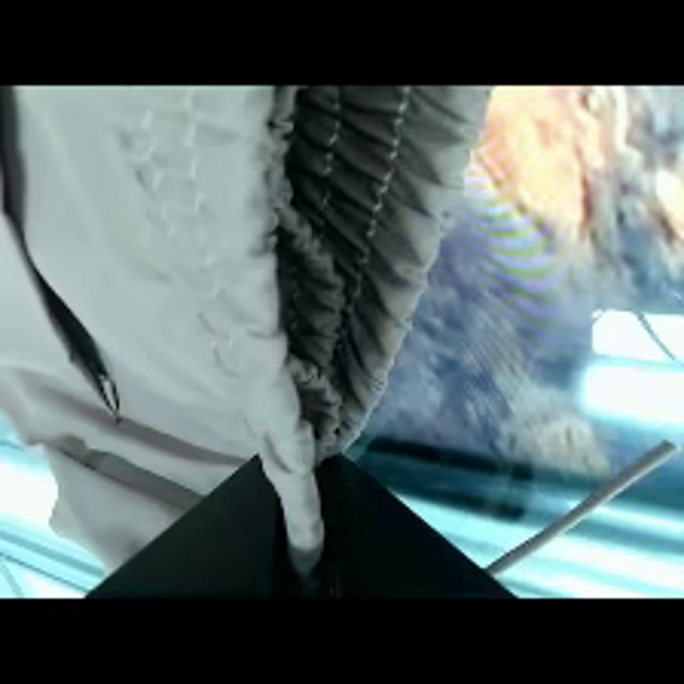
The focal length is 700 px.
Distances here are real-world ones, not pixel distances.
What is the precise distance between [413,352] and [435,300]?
23 mm

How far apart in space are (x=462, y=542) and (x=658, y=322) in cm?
12.7

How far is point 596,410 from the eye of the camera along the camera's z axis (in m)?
0.219

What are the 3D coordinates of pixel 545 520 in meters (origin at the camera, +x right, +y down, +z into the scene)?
(0.091, 0.052, 0.256)

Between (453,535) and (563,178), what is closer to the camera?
(563,178)

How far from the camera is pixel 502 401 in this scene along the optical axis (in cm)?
23.4

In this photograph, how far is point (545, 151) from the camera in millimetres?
182

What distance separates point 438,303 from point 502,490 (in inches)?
3.13

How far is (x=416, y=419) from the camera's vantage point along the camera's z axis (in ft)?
0.848

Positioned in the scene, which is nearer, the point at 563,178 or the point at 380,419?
the point at 563,178

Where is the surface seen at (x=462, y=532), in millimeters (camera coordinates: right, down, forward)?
(67, 62, 281)

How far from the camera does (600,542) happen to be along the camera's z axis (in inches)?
9.79

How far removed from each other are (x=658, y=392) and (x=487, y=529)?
0.094 meters

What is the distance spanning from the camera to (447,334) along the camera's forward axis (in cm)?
22.9

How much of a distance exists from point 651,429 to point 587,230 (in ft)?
0.221

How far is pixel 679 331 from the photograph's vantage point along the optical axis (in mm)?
191

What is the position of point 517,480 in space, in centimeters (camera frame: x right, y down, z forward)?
(7.9, 3.6, 25.2)

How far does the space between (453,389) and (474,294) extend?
3.9cm

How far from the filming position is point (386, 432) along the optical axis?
270 millimetres

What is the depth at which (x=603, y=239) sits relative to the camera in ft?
0.614
